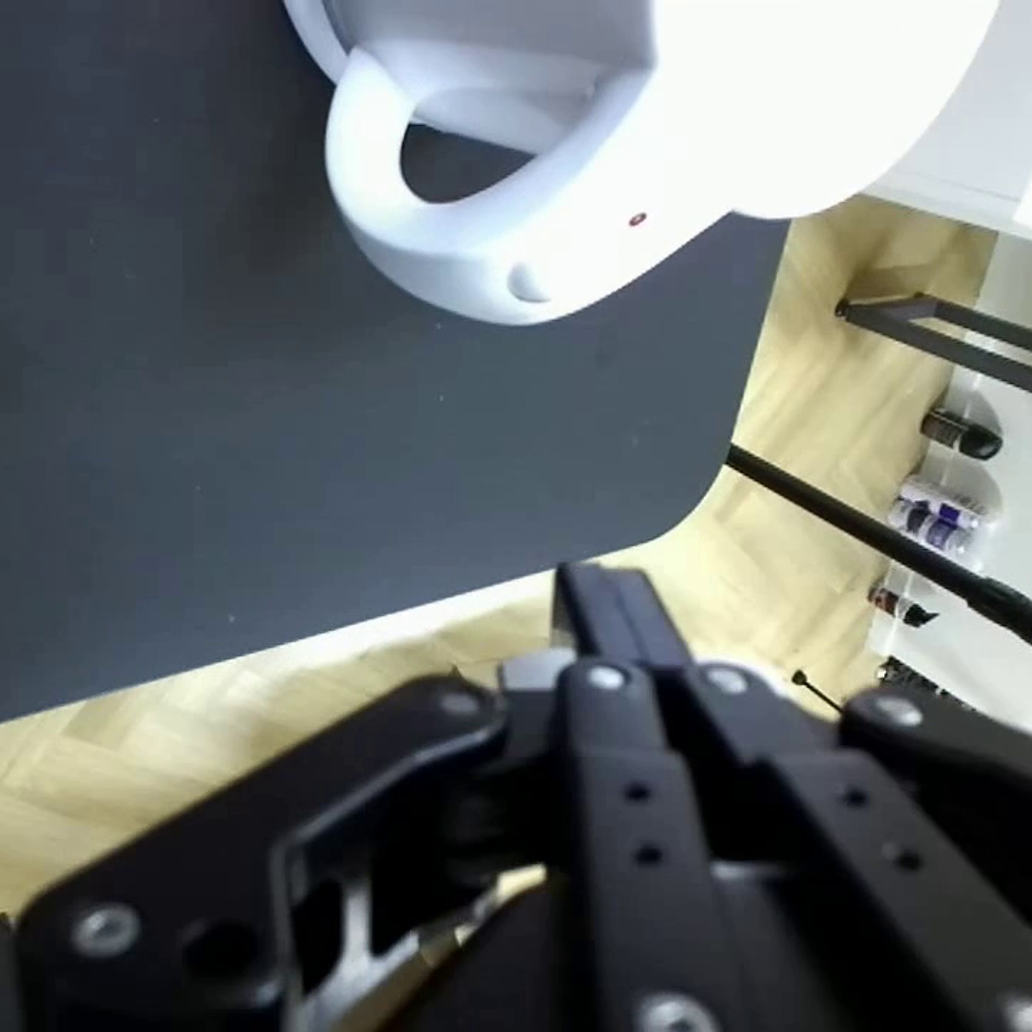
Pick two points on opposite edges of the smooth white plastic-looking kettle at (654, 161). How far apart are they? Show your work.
Actual span ≈ 15.6 cm
Endpoints: (326, 161), (895, 161)
Span in pixels = 895 - 326 = 569 px
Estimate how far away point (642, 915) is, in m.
0.080
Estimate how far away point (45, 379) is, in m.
0.368
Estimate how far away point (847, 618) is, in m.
2.567
